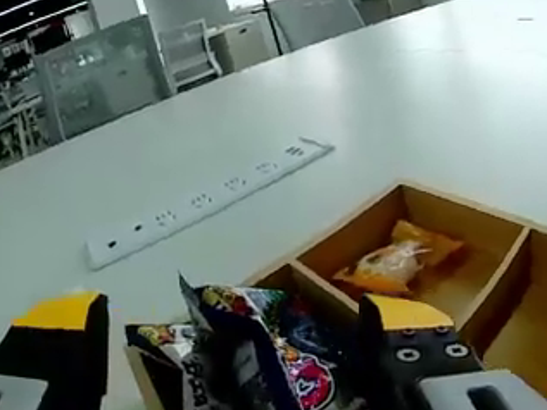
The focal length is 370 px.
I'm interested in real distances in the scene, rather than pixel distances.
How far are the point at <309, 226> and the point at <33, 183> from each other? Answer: 53 cm
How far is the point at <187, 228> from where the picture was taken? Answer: 34 cm
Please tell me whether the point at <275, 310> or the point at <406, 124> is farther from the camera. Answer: The point at <406, 124>
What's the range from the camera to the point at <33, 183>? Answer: 55 cm
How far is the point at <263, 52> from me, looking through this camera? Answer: 317 cm
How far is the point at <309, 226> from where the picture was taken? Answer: 30 cm
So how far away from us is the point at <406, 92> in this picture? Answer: 50 cm
